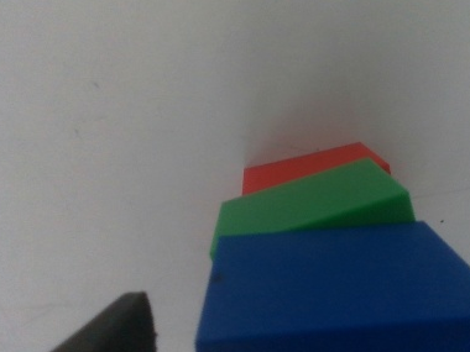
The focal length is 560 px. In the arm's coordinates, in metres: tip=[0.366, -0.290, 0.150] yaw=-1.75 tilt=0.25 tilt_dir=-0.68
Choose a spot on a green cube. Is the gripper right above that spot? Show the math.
Green cube: at (304, 210)
Where the gripper would land: (334, 322)
Gap right in the picture ≈ -0.001 m
Gap up in the picture ≈ 0.016 m
Picture right, in the arm's axes = (cos(yaw), sin(yaw)) = (cos(-1.75), sin(-1.75)) = (-0.178, -0.984)
Picture up, in the arm's axes = (-sin(yaw), cos(yaw)) = (0.984, -0.178)
Move = gap right × picture right + gap up × picture up = -0.001 × (-0.178, -0.984) + 0.016 × (0.984, -0.178) = (0.016, -0.002) m
New position = tip + move = (0.366, -0.290) + (0.016, -0.002) = (0.382, -0.292) m
Distance to move = √(0.016² + (-0.002)²) = 0.016 m
Lined up (within 0.02 m)? 0.016 < 0.02, so yes
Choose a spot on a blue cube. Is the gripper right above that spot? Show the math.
Blue cube: at (346, 309)
Where the gripper would land: (334, 322)
Gap right in the picture ≈ 0.001 m
Gap up in the picture ≈ 0.008 m
Picture right, in the arm's axes = (cos(yaw), sin(yaw)) = (cos(-1.75), sin(-1.75)) = (-0.178, -0.984)
Picture up, in the arm's axes = (-sin(yaw), cos(yaw)) = (0.984, -0.178)
Move = gap right × picture right + gap up × picture up = 0.001 × (-0.178, -0.984) + 0.008 × (0.984, -0.178) = (0.008, -0.002) m
New position = tip + move = (0.366, -0.290) + (0.008, -0.002) = (0.374, -0.292) m
Distance to move = √(0.008² + (-0.002)²) = 0.008 m
Lined up (within 0.02 m)? 0.008 < 0.02, so yes
